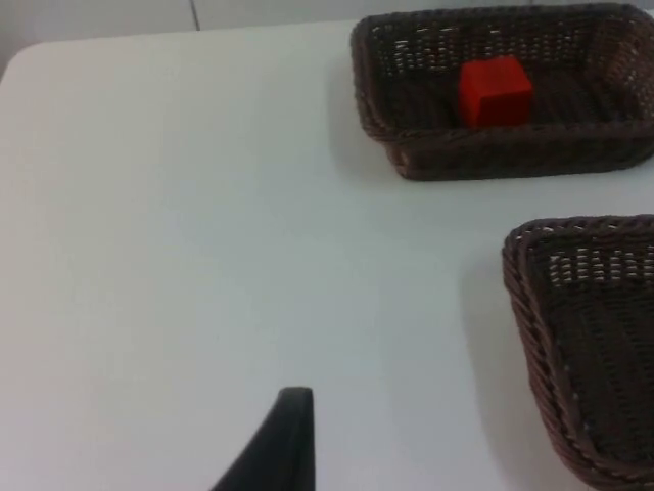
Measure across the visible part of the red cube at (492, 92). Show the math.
Actual span ≈ 6.6 cm
Edges: (459, 95), (532, 89)
Span in the image = √((532 − 459)² + (95 − 89)²) = 73 px
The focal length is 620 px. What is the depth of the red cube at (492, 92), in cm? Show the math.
Depth = focal length × actual span / span in the image = 620 × 6.6 / 73 = 56.1 cm
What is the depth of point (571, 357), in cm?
43.8
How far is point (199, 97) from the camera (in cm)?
66.1
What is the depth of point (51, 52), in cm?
72.4
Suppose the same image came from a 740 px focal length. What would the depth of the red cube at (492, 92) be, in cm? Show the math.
Depth = focal length × actual span / span in the image = 740 × 6.6 / 73 = 66.9 cm
